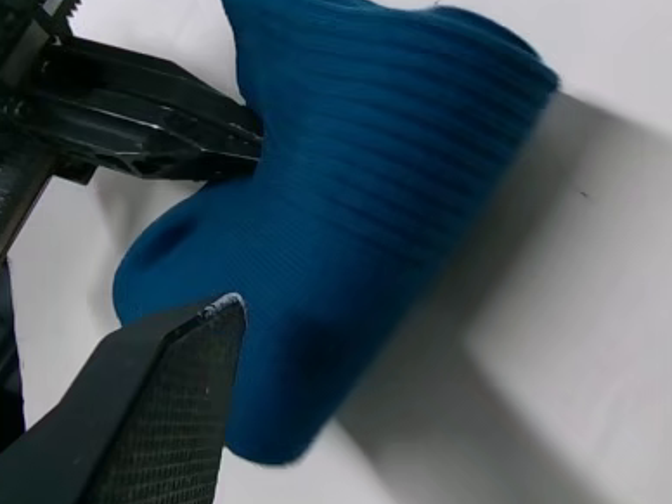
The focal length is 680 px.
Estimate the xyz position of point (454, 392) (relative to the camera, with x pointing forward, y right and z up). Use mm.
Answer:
(123, 22, -26)

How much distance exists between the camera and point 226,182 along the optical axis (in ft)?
0.581

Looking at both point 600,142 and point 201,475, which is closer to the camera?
point 201,475

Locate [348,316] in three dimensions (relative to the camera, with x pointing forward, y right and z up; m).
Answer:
(0.115, 0.002, -0.011)

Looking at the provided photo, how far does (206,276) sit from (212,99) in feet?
0.184

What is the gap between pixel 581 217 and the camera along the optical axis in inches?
4.62

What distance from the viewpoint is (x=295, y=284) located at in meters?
0.119

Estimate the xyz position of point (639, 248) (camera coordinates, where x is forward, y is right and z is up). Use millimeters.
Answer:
(107, 50, 1)

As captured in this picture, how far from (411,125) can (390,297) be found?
2.9 centimetres

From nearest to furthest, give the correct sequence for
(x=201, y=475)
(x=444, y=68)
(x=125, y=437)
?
1. (x=125, y=437)
2. (x=201, y=475)
3. (x=444, y=68)

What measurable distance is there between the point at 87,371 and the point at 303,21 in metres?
0.083

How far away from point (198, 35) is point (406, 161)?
173 mm

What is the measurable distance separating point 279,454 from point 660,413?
0.201 feet

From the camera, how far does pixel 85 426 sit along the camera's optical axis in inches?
2.61

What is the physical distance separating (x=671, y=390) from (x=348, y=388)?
0.174ft

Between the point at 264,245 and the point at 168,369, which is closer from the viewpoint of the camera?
the point at 168,369

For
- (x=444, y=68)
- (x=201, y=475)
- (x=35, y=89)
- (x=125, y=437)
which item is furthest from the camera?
(x=35, y=89)

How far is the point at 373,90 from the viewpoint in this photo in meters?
0.114

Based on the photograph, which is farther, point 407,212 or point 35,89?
point 35,89

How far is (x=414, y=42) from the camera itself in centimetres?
10.9

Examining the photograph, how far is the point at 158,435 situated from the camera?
72 millimetres

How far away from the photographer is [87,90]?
18.4cm

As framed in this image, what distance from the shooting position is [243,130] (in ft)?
0.575
